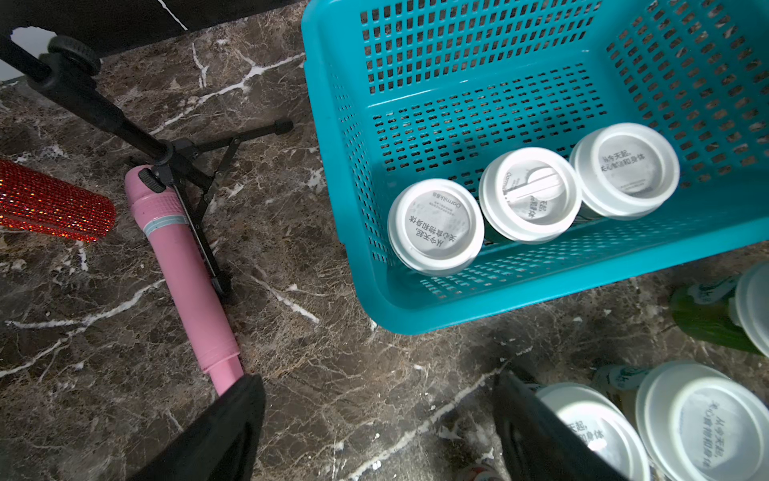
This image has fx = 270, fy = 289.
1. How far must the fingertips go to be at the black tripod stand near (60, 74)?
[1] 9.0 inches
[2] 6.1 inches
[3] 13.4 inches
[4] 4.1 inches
1
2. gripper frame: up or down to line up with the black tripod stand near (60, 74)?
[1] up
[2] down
1
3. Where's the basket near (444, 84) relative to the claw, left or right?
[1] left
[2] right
2
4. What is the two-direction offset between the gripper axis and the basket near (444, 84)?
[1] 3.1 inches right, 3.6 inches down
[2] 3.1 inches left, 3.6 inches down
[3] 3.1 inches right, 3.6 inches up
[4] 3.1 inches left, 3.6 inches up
3
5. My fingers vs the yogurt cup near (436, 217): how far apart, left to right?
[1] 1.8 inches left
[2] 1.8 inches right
2
